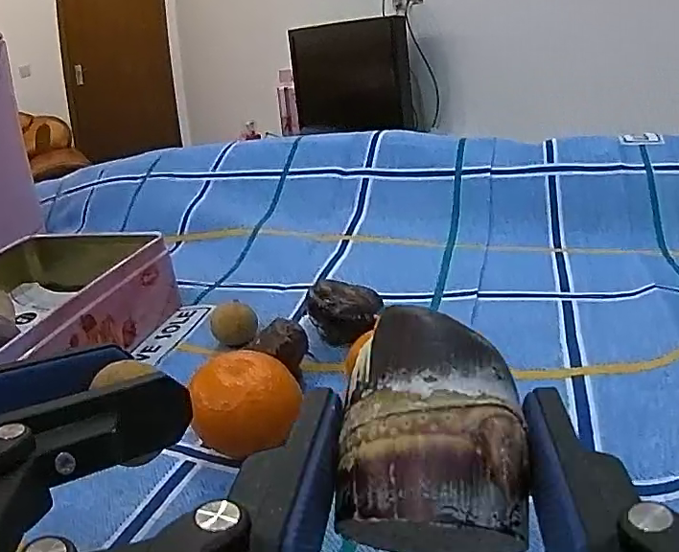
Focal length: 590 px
How far off is the spot at (238, 224) from whoever took this picture? No need to be exact. Say it as you would aloud. -> Nineteen inches.
How far is the spot at (85, 440) from me, looking through this camera? No need to be exact. Say it as you would aloud. -> Five inches.
How far back from the lens is the spot at (627, 255)? No need to be exact. Say it as you would aloud. -> Fourteen inches.
Does the spot at (615, 514) sit beyond the 6 inches mark from the camera? -> No.
